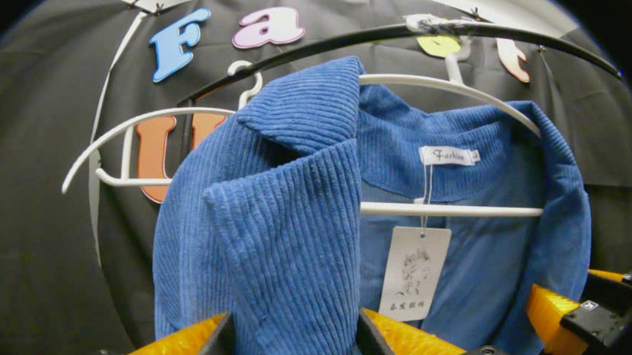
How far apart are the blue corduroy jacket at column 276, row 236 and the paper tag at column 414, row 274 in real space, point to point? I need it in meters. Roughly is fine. 0.12 m
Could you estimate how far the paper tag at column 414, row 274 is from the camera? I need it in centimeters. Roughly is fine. 15 cm
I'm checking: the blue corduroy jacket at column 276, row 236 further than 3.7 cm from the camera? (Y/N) Y
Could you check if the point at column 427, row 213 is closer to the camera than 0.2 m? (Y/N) Y
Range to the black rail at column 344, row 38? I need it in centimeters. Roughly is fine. 19 cm
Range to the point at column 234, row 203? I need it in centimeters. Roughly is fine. 8 cm
